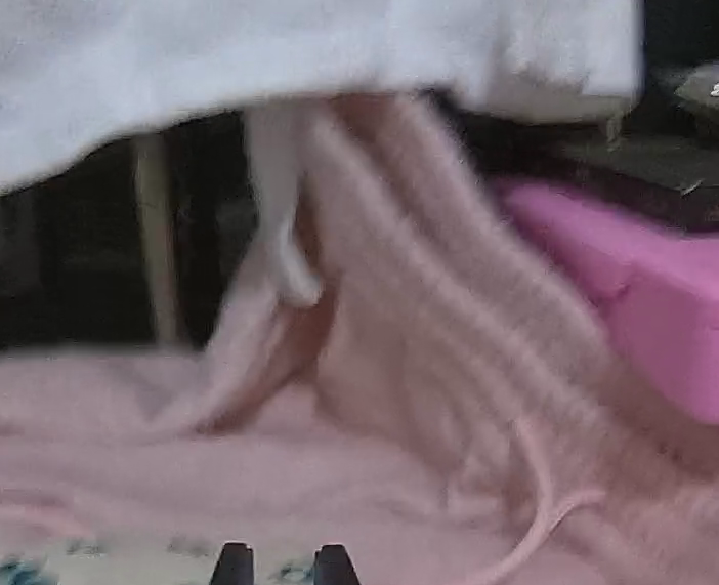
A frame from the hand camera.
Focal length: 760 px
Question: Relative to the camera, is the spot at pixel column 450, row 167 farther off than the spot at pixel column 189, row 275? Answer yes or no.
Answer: No.

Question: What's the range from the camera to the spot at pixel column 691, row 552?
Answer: ~8.4in.

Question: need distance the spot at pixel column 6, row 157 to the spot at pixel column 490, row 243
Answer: ~7.8in.

